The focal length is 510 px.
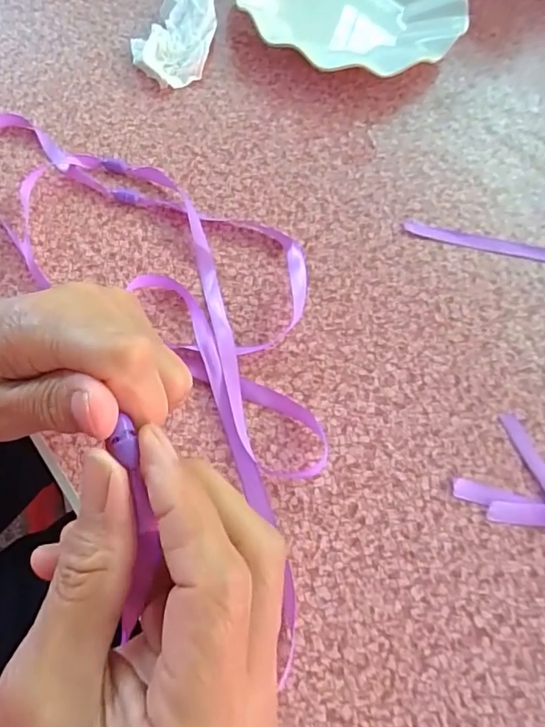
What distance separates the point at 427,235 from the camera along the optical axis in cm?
35.5

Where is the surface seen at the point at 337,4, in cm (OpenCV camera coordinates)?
(5.4, -31.2, 41.1)

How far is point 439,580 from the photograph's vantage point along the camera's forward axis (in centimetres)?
28.6

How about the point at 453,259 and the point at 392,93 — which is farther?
the point at 392,93

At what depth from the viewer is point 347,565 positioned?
27.7 cm

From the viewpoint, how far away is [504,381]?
0.331 m

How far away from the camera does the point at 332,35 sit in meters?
0.399

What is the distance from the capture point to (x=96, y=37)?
14.10 inches

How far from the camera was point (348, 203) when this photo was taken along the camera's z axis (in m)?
0.351

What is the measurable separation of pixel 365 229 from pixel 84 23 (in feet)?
0.933

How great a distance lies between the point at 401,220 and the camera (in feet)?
1.166

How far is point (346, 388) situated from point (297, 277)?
0.072m

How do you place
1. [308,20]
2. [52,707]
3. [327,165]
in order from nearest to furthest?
1. [52,707]
2. [327,165]
3. [308,20]

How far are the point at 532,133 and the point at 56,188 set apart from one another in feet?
1.162

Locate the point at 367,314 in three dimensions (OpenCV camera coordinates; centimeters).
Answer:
(5.4, -3.6, 32.6)

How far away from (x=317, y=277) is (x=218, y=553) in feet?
0.708

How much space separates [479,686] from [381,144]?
319 millimetres

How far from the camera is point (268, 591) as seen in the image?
0.165 meters

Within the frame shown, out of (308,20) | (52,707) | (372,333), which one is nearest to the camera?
(52,707)

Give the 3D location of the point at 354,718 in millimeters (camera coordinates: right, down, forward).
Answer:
(30, 147, 258)

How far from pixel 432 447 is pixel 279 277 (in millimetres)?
127

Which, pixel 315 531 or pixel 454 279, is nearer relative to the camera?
pixel 315 531

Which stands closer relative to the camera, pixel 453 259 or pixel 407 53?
pixel 453 259
